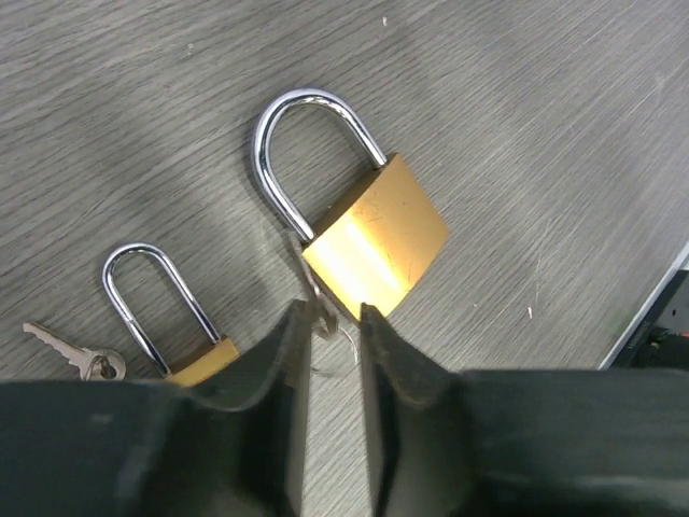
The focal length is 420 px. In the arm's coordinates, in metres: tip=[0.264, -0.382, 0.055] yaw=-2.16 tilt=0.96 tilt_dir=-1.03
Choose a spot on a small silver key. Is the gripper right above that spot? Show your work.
Small silver key: pixel (310, 292)
Spot straight below the gripper: (289, 299)
Gap right in the picture: about 0.010 m
Gap up in the picture: about 0.003 m
Picture right, in the arm's axes = (cos(yaw), sin(yaw)) = (cos(-2.16), sin(-2.16)) = (-0.556, -0.831)
Picture up, in the arm's axes = (-sin(yaw), cos(yaw)) = (0.831, -0.556)
Move = gap right * picture right + gap up * picture up = 0.010 * (-0.556, -0.831) + 0.003 * (0.831, -0.556) = (-0.003, -0.010) m
Target = tip + move = (0.264, -0.382) + (-0.003, -0.010) = (0.261, -0.392) m
Length of the move = sqrt((-0.003)^2 + (-0.010)^2) = 0.010 m
Lined up (within 0.02 m)? 0.010 < 0.02, so yes
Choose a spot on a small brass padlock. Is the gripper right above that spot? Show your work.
Small brass padlock: pixel (165, 315)
Spot straight below the gripper: (289, 299)
Gap right in the picture: about -0.050 m
Gap up in the picture: about -0.002 m
Picture right, in the arm's axes = (cos(yaw), sin(yaw)) = (cos(-2.16), sin(-2.16)) = (-0.556, -0.831)
Picture up, in the arm's axes = (-sin(yaw), cos(yaw)) = (0.831, -0.556)
Move = gap right * picture right + gap up * picture up = -0.050 * (-0.556, -0.831) + (-0.002) * (0.831, -0.556) = (0.026, 0.043) m
Target = tip + move = (0.264, -0.382) + (0.026, 0.043) = (0.290, -0.339) m
Length of the move = sqrt(0.026^2 + 0.043^2) = 0.050 m
Lined up (within 0.02 m)? 0.050 >= 0.02, so no
